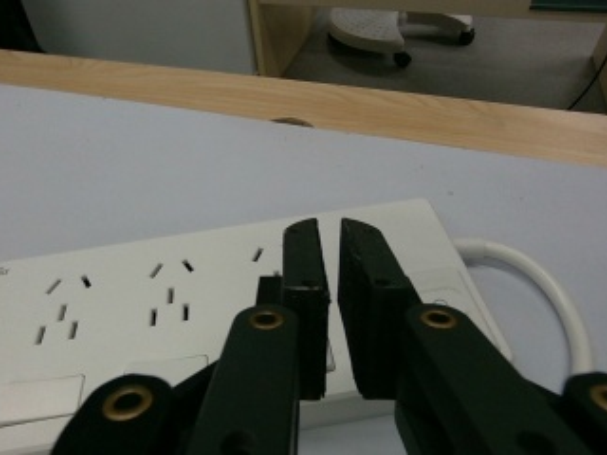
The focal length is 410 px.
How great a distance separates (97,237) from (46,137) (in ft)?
0.407

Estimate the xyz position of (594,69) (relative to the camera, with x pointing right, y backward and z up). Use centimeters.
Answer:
(106.2, -152.1, 57.9)

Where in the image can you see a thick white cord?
(539,273)

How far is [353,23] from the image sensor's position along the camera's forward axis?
162.3cm

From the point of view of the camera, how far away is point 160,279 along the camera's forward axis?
0.171m

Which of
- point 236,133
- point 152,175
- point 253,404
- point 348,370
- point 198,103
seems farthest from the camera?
point 198,103

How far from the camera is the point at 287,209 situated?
232 millimetres

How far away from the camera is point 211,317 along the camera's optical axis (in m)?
0.158

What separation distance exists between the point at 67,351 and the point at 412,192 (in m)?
0.185

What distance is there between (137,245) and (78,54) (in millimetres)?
1622

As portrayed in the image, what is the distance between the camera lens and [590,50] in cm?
161.7

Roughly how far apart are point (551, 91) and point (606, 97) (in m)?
0.161

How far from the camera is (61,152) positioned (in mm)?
278

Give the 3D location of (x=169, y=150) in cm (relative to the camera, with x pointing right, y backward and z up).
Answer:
(-9.0, -27.4, 5.1)

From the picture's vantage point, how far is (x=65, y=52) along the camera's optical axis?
147.7cm

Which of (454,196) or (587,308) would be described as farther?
(454,196)

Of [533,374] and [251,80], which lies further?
[251,80]

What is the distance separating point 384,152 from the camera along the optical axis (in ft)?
0.859
